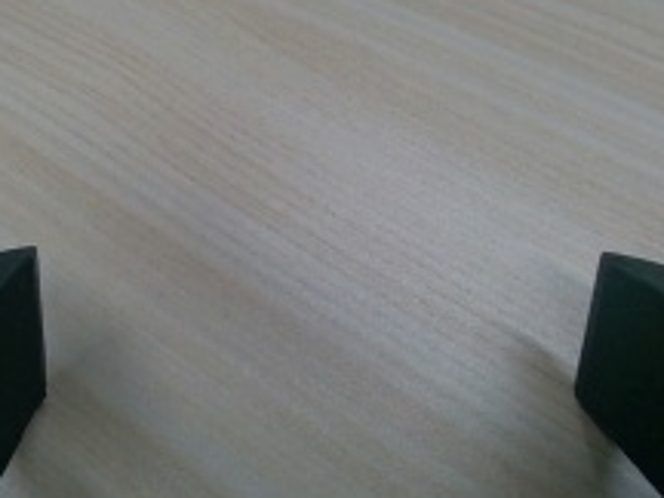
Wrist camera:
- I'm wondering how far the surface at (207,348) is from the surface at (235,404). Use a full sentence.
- The surface at (235,404) and the surface at (207,348) are 0.4 inches apart.
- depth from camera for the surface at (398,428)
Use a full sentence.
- The camera sees the surface at (398,428) at a depth of 4.2 inches.
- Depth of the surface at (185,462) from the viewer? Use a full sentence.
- The surface at (185,462) lies at roughly 3.9 inches from the camera.
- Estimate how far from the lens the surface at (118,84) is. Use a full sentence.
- The surface at (118,84) has a depth from the camera of 5.0 inches.
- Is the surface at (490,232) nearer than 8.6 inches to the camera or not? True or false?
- true
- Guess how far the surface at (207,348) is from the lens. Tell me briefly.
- The scene depth at the surface at (207,348) is 4.2 inches.
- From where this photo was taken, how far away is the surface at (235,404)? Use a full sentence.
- In camera coordinates, the surface at (235,404) has a depth of 4.1 inches.
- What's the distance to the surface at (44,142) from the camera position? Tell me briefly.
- The depth of the surface at (44,142) is 4.7 inches.
